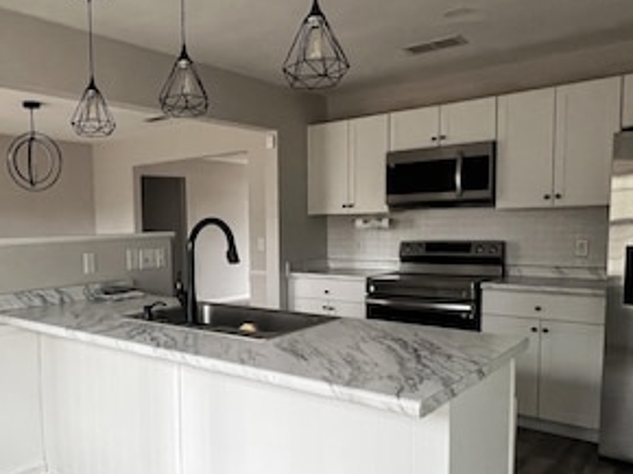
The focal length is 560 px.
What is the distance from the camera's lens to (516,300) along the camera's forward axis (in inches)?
152

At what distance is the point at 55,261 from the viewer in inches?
115

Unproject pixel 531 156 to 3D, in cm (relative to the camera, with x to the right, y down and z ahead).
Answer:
(131, -50, 405)

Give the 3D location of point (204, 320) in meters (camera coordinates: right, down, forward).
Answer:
(-0.60, 0.43, 2.79)

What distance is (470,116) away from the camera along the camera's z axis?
4.23m

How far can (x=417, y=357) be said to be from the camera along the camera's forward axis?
6.18 ft

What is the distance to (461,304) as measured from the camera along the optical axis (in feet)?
13.1

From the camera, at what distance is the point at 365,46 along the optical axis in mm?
3782

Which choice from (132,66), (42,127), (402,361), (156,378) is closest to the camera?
(402,361)

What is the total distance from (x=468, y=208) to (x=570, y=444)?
5.46 feet

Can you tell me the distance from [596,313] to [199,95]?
2.67 meters

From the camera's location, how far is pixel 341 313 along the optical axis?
175 inches

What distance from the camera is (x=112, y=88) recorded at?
3160mm

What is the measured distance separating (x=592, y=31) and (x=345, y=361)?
298 centimetres

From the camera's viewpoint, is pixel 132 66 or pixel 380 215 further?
pixel 380 215

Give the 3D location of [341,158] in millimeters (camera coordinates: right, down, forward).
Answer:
(131, -615, 4720)

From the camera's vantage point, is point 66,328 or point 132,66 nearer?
point 66,328

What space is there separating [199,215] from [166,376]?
6.39 meters

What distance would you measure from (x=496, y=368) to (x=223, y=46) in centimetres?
255

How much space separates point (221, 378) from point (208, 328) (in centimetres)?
40

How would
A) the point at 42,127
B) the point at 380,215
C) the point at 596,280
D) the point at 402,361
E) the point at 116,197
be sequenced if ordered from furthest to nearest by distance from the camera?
the point at 116,197, the point at 42,127, the point at 380,215, the point at 596,280, the point at 402,361

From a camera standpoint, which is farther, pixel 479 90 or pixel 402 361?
pixel 479 90

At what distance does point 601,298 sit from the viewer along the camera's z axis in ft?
12.0
